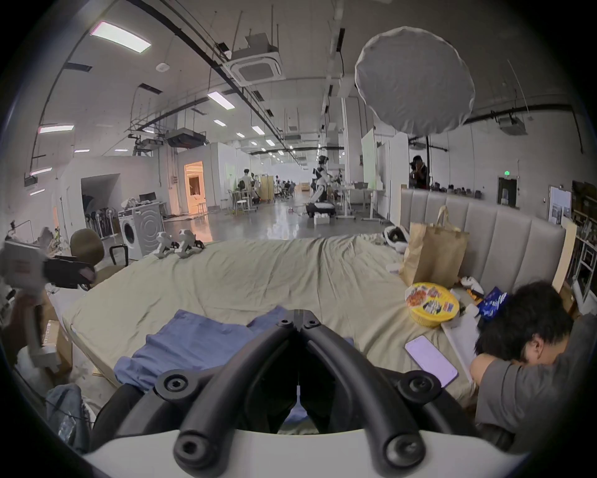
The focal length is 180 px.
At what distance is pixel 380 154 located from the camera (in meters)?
3.68

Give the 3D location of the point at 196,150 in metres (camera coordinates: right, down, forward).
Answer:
(-4.382, -3.830, 6.200)

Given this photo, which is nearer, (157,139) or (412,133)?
(412,133)

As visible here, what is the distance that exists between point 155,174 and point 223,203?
354.3 cm

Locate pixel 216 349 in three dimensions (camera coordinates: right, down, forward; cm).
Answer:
(-21.5, 28.6, 37.2)

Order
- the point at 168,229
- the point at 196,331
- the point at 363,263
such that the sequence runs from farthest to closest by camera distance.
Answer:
1. the point at 168,229
2. the point at 363,263
3. the point at 196,331

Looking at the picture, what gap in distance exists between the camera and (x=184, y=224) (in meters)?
4.90

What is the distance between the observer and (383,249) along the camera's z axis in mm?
949

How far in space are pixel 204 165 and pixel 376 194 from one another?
6649mm

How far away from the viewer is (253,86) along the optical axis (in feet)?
16.48

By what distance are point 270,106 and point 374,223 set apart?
6917 mm

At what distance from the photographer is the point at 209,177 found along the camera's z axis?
6527 millimetres

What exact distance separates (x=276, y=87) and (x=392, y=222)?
656.3cm

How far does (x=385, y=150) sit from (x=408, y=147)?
1.25 m

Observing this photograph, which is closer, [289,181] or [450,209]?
[450,209]

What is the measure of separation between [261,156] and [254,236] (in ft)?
17.15

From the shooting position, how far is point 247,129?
6635 millimetres

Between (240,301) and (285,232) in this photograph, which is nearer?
(240,301)

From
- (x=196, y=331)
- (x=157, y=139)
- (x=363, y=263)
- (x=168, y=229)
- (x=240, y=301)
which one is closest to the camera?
(x=196, y=331)

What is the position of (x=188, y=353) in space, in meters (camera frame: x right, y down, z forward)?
(-0.288, 0.300, 0.340)

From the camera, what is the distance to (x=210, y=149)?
244.73 inches

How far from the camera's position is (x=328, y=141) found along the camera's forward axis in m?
6.67

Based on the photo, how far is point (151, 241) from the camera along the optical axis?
2.15 m
